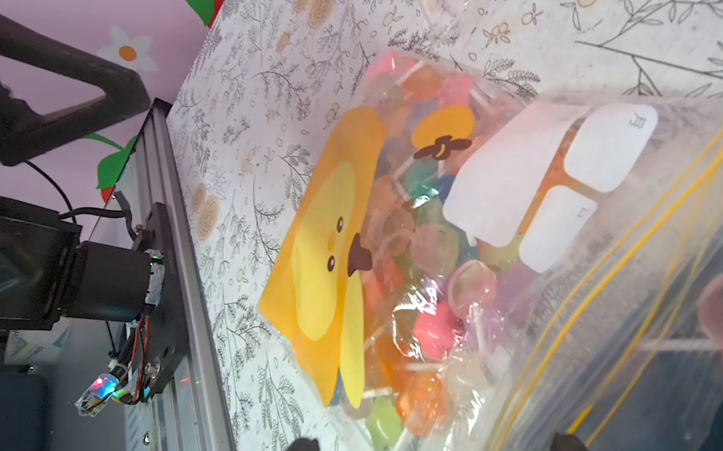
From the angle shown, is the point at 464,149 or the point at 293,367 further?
the point at 293,367

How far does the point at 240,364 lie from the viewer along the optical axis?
29.3 cm

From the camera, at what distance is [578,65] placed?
0.502 ft

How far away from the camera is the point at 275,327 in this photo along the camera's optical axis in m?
0.251

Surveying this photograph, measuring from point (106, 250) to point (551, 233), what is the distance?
379 mm

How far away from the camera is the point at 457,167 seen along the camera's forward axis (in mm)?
159

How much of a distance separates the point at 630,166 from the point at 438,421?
0.365ft

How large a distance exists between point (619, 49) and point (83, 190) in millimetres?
745

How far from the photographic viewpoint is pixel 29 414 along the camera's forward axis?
1.951 feet

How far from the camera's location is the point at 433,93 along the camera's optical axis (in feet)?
0.642

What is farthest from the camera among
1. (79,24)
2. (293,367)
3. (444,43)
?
(79,24)

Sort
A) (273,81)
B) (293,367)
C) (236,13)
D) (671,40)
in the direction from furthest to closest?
(236,13)
(273,81)
(293,367)
(671,40)

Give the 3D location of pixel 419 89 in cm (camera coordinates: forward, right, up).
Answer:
(20.7, 3.1, 6.5)

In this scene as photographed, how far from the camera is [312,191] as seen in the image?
242mm

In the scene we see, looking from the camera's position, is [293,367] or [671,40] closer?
[671,40]

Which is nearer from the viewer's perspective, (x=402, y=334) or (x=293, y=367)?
(x=402, y=334)

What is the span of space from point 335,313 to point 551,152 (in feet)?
0.392

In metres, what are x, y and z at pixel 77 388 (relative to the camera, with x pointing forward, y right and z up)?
(0.540, -0.326, -0.181)

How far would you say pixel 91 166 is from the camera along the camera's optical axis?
67.4 centimetres

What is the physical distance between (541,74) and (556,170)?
56 mm

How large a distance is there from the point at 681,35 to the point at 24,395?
2.538 feet

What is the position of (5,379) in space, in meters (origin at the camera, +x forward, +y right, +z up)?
(0.612, -0.452, -0.188)

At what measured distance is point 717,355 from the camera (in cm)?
8.9
